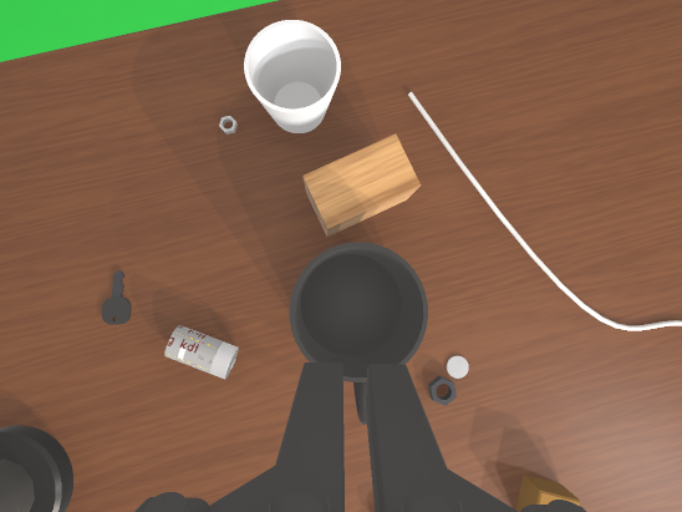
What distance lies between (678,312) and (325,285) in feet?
0.987

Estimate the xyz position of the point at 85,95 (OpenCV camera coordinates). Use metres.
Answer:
(-0.216, -0.136, 0.395)

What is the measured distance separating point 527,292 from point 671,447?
174 millimetres

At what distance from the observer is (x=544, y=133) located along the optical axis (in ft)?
1.339

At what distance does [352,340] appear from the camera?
38.9 centimetres

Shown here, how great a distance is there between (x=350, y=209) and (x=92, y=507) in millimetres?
310

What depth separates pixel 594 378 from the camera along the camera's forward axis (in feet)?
1.310

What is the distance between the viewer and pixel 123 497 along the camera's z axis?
1.248ft

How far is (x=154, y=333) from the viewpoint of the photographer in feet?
1.271

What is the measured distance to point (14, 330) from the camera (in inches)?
15.10

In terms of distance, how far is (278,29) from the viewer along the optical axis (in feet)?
1.076

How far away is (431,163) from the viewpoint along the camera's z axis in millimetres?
403

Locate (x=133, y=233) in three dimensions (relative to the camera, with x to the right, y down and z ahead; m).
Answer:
(-0.171, -0.019, 0.391)

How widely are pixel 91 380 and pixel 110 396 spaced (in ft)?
0.065
